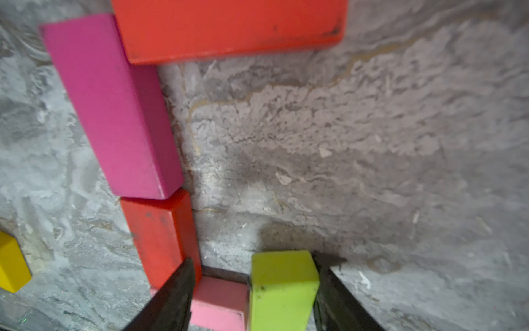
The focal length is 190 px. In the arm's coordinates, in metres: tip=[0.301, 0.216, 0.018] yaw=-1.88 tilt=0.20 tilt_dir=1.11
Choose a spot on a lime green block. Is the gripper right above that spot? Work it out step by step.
Lime green block: at (285, 279)
Going straight down, the gripper lands at: (255, 269)
Gap right in the image ≈ 0.015 m
Gap up in the image ≈ 0.008 m (as if seen from straight overhead; perspective puts the point's pixel below the landing spot)
Image right, in the arm's axes = (cos(yaw), sin(yaw)) = (cos(-1.88), sin(-1.88)) = (-0.304, -0.953)
Image up, in the arm's axes = (-sin(yaw), cos(yaw)) = (0.953, -0.304)
Move = gap right * image right + gap up * image up = 0.015 * (-0.304, -0.953) + 0.008 * (0.953, -0.304) = (0.003, -0.017) m
New position = tip + move = (0.301, 0.216) + (0.003, -0.017) = (0.304, 0.199) m
Length of the move = sqrt(0.003^2 + (-0.017)^2) = 0.017 m
Lined up (within 0.02 m)? 0.017 < 0.02, so yes
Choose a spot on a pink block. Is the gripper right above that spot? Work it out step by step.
Pink block: at (114, 92)
Going straight down, the gripper lands at: (255, 269)
Gap right in the image ≈ -0.045 m
Gap up in the image ≈ 0.080 m
Image right, in the arm's axes = (cos(yaw), sin(yaw)) = (cos(-1.88), sin(-1.88)) = (-0.304, -0.953)
Image up, in the arm's axes = (-sin(yaw), cos(yaw)) = (0.953, -0.304)
Move = gap right * image right + gap up * image up = -0.045 * (-0.304, -0.953) + 0.080 * (0.953, -0.304) = (0.090, 0.019) m
New position = tip + move = (0.301, 0.216) + (0.090, 0.019) = (0.391, 0.235) m
Length of the move = sqrt(0.090^2 + 0.019^2) = 0.092 m
Lined up (within 0.02 m)? 0.092 >= 0.02, so no
